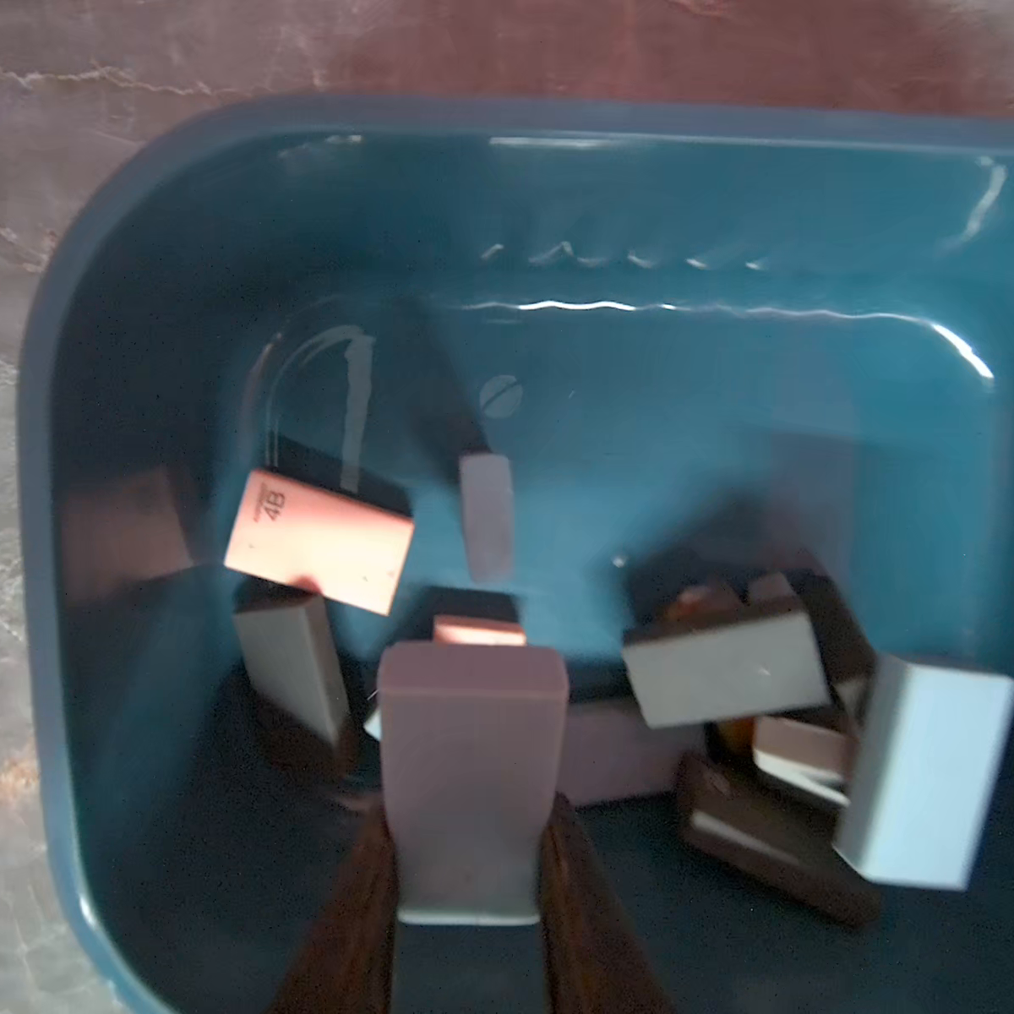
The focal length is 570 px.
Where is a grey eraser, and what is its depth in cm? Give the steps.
Position in the image: (482, 470)
Edges: (484, 453), (491, 582)
Apparent size = sqrt((491 - 484)^2 + (582 - 453)^2) = 129 px
Physical size: about 2.5 cm
Depth = focal length * physical size / apparent size = 570 * 2.5 / 129 = 11.0 cm
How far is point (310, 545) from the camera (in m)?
0.15
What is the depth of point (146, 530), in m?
0.12
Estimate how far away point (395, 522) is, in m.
0.15
